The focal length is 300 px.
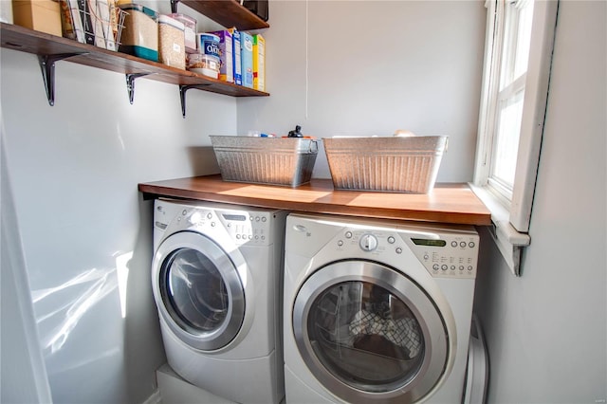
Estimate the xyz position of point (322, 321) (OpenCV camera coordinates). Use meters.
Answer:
(0.07, 0.46, 1.14)

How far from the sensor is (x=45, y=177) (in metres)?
1.04

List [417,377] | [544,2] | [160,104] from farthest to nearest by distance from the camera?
1. [160,104]
2. [417,377]
3. [544,2]

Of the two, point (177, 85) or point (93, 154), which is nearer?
point (93, 154)

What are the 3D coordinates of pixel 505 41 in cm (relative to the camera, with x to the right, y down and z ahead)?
(86, -68, 126)

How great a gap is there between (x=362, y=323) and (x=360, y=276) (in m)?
0.24

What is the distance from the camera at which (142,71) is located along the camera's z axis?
127 centimetres

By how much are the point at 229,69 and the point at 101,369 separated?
1.54m

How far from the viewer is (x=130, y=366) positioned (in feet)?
4.63

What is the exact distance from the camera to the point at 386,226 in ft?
3.34

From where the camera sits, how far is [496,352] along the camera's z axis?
968 millimetres

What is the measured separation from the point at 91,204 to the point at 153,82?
0.64 meters

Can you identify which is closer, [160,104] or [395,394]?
[395,394]

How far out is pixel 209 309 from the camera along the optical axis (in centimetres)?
139

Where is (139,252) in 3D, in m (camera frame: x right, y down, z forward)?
(-0.78, 0.24, 1.42)

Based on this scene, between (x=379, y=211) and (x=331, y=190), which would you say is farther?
(x=331, y=190)

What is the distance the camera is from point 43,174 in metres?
1.03

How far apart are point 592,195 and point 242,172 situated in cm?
131

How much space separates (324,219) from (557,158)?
26.4 inches

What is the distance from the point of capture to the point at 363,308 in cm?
108

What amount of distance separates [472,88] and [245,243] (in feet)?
4.41

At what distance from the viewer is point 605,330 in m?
0.42

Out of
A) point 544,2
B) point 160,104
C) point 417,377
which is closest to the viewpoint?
point 544,2
